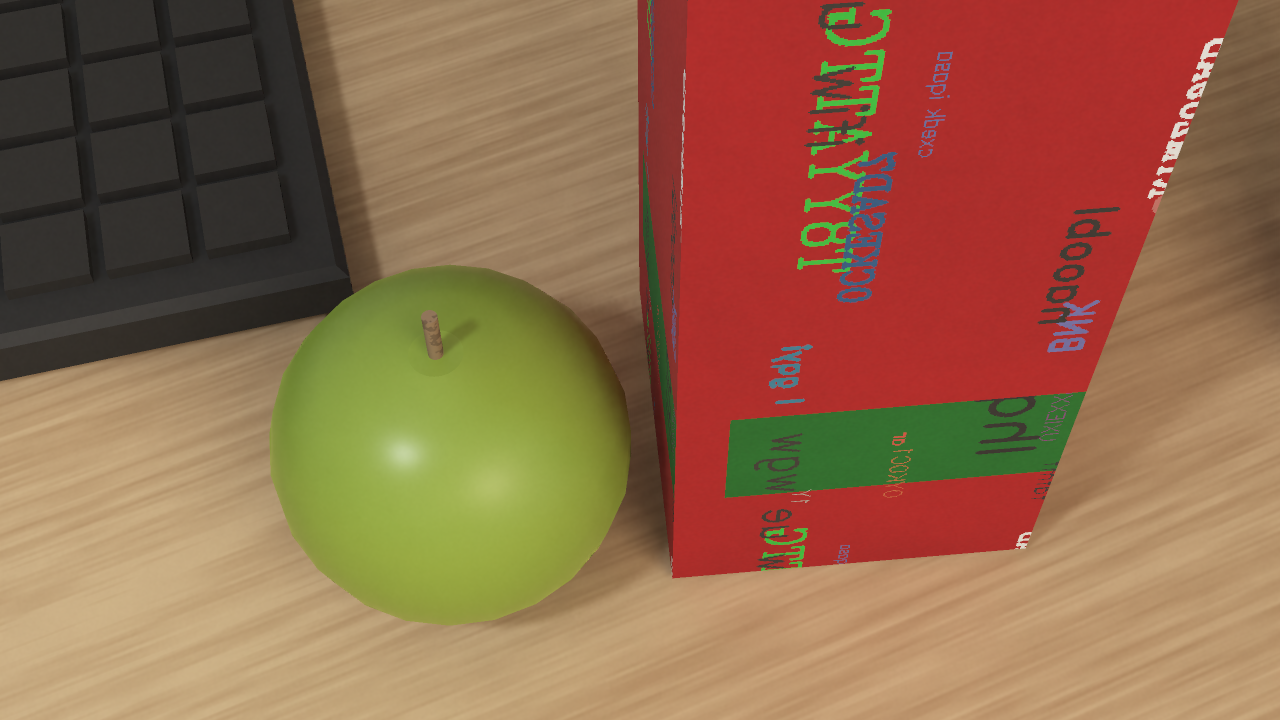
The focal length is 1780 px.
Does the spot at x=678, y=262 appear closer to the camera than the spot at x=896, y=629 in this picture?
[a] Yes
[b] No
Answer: a
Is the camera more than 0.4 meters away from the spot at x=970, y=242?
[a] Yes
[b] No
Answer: b
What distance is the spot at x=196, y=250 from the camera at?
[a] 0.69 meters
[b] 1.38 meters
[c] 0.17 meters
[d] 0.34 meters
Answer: d
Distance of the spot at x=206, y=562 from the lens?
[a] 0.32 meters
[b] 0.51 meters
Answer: a
